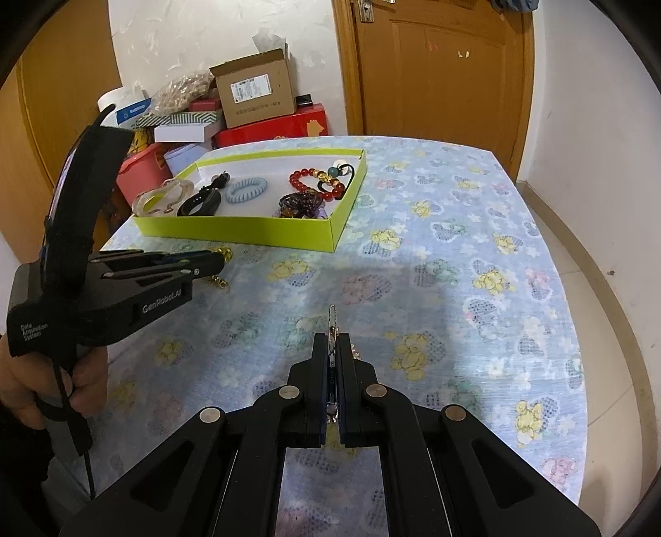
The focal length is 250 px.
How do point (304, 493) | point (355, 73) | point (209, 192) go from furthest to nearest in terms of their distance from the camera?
point (355, 73) → point (209, 192) → point (304, 493)

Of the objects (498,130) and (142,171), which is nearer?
(142,171)

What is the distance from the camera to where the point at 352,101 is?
0.812m

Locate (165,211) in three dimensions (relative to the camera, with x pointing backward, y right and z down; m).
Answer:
(-0.284, -0.220, -0.088)

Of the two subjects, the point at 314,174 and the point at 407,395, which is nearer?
the point at 407,395

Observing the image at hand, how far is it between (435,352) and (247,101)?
0.892 metres

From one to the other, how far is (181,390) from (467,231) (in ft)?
0.869

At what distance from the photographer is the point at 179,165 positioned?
2.313ft

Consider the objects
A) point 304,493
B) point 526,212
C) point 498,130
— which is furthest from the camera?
point 498,130

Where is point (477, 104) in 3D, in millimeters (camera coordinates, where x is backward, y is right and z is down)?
(-765, 641, -743)

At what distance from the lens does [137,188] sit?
0.705m

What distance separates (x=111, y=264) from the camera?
0.132 m

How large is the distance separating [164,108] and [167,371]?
2.784 ft

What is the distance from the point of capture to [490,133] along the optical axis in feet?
2.829

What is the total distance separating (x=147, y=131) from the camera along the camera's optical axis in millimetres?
644

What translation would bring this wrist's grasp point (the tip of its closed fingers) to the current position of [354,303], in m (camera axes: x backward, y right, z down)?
(-0.042, 0.016, -0.019)

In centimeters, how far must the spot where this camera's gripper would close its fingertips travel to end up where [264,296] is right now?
7.6

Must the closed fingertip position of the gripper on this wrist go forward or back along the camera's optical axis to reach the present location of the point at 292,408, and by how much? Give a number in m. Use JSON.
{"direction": "back", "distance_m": 0.059}

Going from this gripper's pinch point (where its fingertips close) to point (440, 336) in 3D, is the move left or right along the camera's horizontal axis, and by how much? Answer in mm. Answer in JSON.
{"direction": "right", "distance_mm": 69}

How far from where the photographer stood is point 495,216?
0.219m

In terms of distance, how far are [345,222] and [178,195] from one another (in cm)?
23.7

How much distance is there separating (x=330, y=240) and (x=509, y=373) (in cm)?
16.1

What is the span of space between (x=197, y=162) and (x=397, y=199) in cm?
32.1

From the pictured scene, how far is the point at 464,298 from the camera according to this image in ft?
0.529

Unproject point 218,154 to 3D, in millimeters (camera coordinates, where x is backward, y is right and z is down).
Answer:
(-458, -234, -259)

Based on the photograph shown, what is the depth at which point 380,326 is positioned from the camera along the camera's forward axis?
157mm

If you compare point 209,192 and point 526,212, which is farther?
point 209,192
